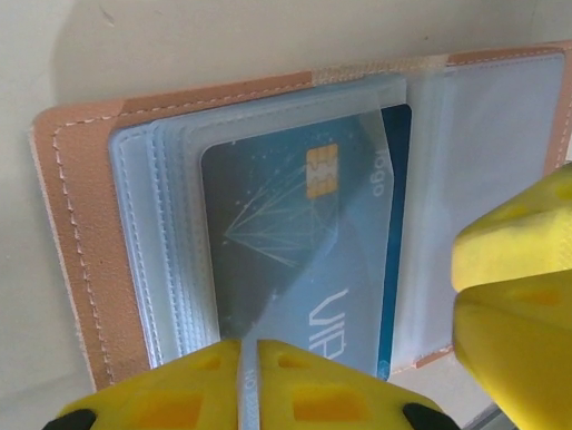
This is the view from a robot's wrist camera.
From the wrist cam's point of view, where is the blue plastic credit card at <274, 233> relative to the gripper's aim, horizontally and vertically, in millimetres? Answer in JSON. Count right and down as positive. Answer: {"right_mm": 6, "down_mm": -22}
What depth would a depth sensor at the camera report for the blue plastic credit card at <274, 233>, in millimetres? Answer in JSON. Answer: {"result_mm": 99}
